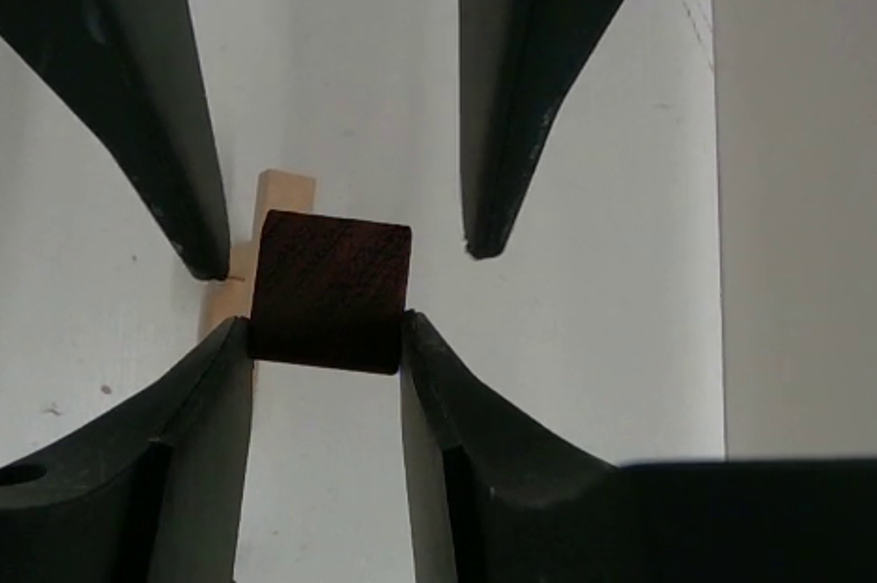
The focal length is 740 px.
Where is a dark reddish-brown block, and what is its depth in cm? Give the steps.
Position in the image: (331, 290)
Endpoints: (254, 283), (405, 301)
Size in the image = √((405 − 254)² + (301 − 283)²) = 152 px
Actual size ≈ 3.0 cm
Depth = focal length × actual size / size in the image = 740 × 3.0 / 152 = 14.6 cm
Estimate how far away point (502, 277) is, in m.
0.512
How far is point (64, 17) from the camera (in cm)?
8.6
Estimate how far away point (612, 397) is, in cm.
54.6
